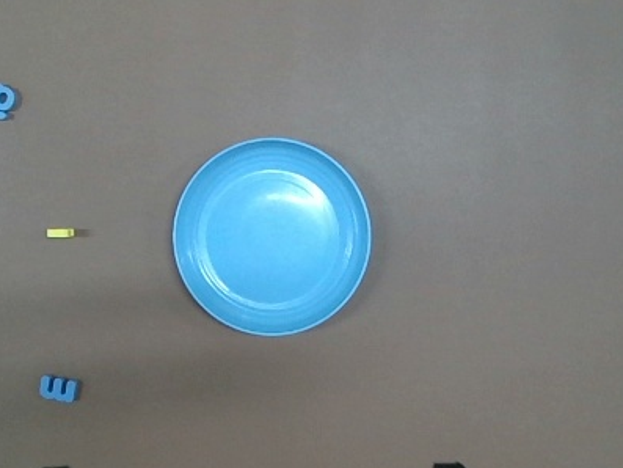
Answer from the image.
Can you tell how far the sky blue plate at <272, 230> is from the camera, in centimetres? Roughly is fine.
Around 62 centimetres.

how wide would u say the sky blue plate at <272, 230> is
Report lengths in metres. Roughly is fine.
Around 0.20 metres.

